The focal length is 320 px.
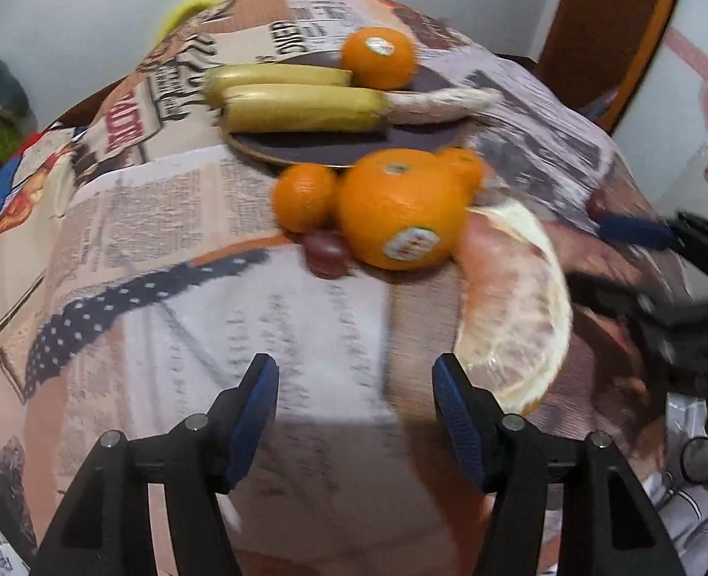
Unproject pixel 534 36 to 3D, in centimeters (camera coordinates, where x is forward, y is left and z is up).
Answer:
(141.0, -126.4, 175.9)

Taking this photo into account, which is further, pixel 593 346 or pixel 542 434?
pixel 593 346

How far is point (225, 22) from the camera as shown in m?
0.339

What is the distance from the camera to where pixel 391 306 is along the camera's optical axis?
13.8 centimetres

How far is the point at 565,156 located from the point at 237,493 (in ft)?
1.037

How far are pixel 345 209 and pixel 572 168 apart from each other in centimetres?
20.6

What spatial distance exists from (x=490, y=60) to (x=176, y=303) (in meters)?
0.440

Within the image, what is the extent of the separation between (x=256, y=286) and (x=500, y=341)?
4.26 inches

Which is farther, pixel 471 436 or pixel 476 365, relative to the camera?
pixel 476 365

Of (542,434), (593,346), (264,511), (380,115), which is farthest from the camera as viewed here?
(380,115)

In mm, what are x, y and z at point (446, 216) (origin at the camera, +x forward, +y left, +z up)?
(123, -38, 29)

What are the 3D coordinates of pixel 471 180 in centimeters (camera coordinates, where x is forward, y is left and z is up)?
(15.7, -6.4, 5.8)

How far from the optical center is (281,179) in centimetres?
14.8

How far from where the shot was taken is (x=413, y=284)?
0.144 m

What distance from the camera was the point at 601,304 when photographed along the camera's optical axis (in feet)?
0.354

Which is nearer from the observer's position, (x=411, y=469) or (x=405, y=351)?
(x=411, y=469)

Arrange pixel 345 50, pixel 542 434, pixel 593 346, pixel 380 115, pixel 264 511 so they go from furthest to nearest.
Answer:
pixel 345 50
pixel 380 115
pixel 593 346
pixel 264 511
pixel 542 434

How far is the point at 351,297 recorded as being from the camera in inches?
5.52

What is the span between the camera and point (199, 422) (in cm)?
7.3

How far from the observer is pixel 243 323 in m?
0.132

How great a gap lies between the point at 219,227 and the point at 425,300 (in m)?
0.114

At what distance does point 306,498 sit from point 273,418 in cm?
3.3

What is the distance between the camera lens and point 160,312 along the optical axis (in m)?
0.129
